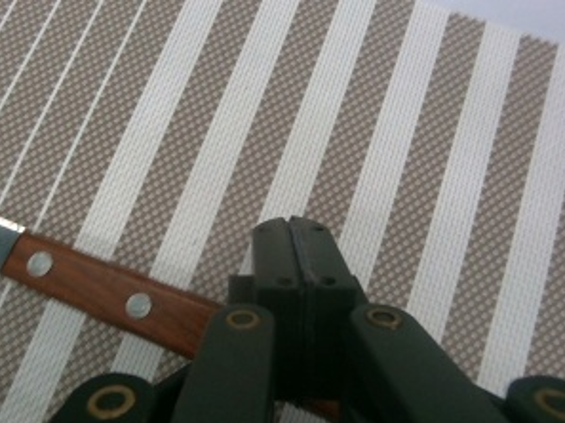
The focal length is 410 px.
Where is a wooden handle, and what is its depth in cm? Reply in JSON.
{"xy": [94, 284], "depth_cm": 10.1}
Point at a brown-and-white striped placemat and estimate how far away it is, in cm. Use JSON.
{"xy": [143, 124], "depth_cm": 12.0}
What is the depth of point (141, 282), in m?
0.10
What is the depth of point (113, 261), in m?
0.11
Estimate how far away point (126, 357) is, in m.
0.11
